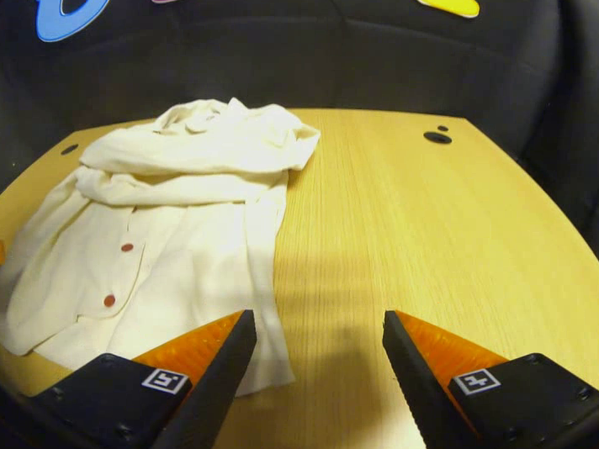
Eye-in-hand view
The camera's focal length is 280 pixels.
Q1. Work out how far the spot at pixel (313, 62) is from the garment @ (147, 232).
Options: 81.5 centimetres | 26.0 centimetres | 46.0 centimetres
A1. 46.0 centimetres

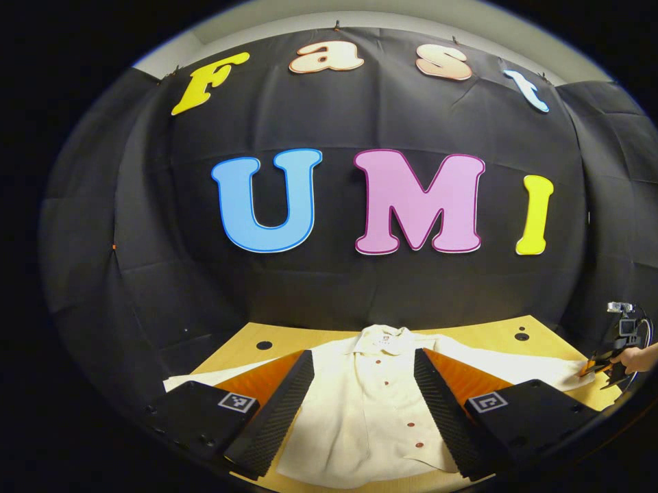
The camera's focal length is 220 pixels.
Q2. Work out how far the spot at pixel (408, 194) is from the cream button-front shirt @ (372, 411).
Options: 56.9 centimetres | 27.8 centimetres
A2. 56.9 centimetres

